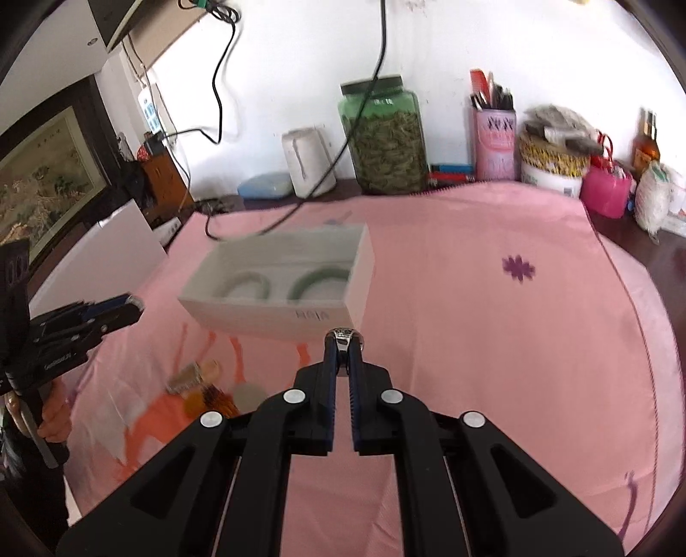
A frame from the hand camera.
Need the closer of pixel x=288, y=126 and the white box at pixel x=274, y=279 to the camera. The white box at pixel x=274, y=279, by the look of it.
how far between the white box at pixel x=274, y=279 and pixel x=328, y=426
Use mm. Around 234 millimeters.
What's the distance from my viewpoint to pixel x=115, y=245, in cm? 32.5 centimeters.
